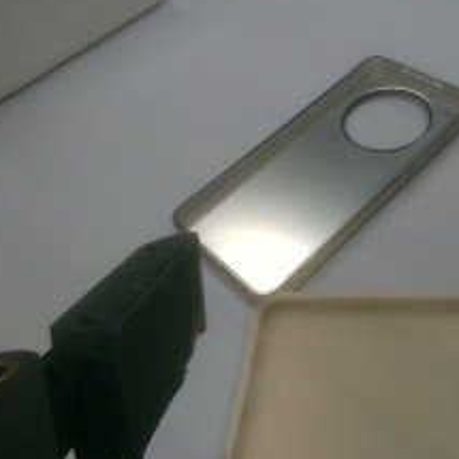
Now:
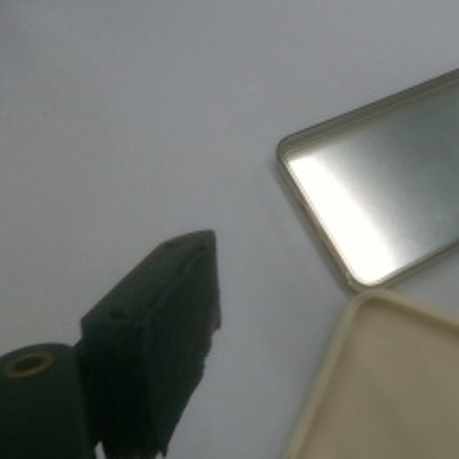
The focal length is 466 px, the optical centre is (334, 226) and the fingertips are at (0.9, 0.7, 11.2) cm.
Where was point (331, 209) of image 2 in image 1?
[227, 248]
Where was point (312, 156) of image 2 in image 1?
[207, 217]
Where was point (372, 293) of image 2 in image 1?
[271, 299]
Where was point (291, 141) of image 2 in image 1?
[185, 210]
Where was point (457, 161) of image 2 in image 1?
[329, 174]
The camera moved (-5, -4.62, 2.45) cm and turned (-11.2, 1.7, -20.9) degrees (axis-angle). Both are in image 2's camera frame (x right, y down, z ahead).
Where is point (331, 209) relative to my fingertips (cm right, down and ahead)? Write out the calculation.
Same point in image 1: (227, 248)
Lens distortion: small
Without the rotation = (227, 248) rotated by (11.2, -1.7, 20.9) degrees = (226, 115)
Shift in x = 226 - 331 = -105 px
Pixels from centre = 226 - 334 = -108 px
Depth = (focal length · move right - pixels from centre · move ahead) / shift = (466 · (-5) - (-108) · 2.45) / (-105) = (-2330 - (-264.6)) / (-105) = -2065.4 / (-105) = 19.7 cm
Right of the camera = (x - centre x) · depth / focal length = (331 - 334) · 19.7 / 466 = -0.1 cm
Down from the camera = (y - centre y) · depth / focal length = (209 - 226) · 19.7 / 466 = -0.7 cm
Offset = (right, down, depth) - fingertips = (-0.1, -0.7, 19.7) - (0.9, 0.7, 11.2) = (-1.0, -1.4, 8.5) cm
Between the fingers? no
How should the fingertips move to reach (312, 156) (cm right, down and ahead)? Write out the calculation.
Same point in image 1: (207, 217)
Lens distortion: small
Without the rotation = (207, 217) rotated by (11.2, -1.7, 20.9) degrees = (217, 76)
Shift in x = 217 - 312 = -95 px
Pixels from centre = 217 - 334 = -117 px
Depth = (focal length · move right - pixels from centre · move ahead) / shift = (466 · (-5) - (-117) · 2.45) / (-95) = (-2330 - (-286.65)) / (-95) = -2043.35 / (-95) = 21.5 cm
Right of the camera = (x - centre x) · depth / focal length = (312 - 334) · 21.5 / 466 = -1.0 cm
Down from the camera = (y - centre y) · depth / focal length = (156 - 226) · 21.5 / 466 = -3.2 cm
Offset = (right, down, depth) - fingertips = (-1.0, -3.2, 21.5) - (0.9, 0.7, 11.2) = (-1.9, -3.9, 10.3) cm
Between the fingers? no
